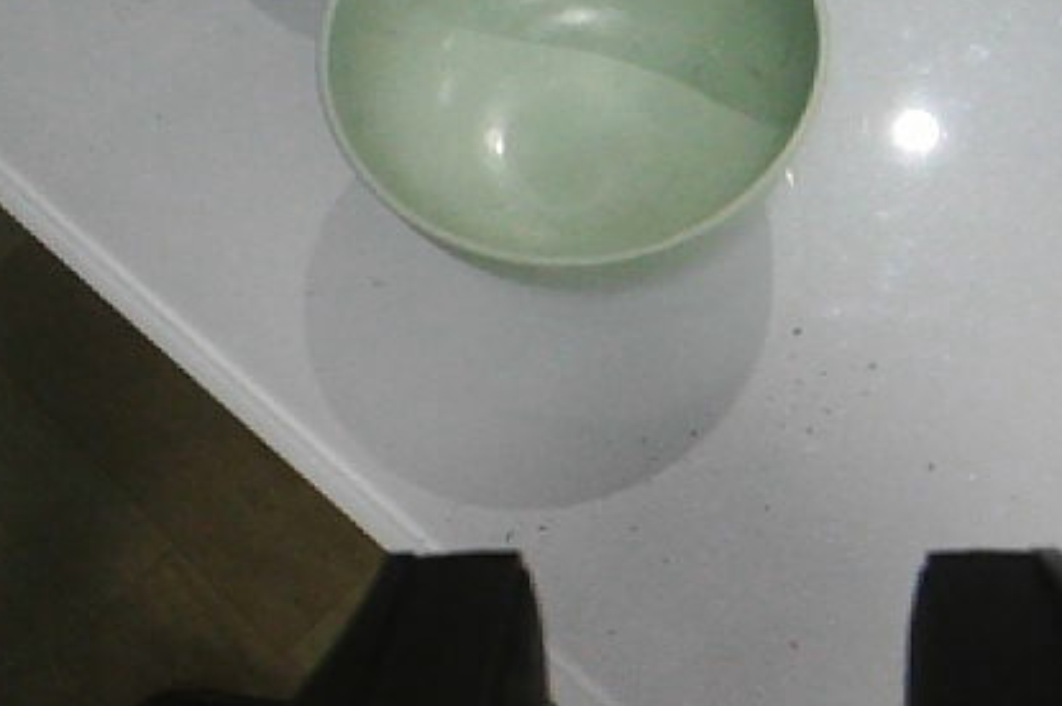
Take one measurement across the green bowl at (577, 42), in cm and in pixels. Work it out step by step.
Physical size: about 12.9 cm
Edge pixels: (323, 52), (820, 52)
Size in pixels = 820 - 323 = 497 px
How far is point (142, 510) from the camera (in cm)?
120.7
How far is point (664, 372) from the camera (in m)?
0.36
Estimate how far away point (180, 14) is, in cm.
40.9
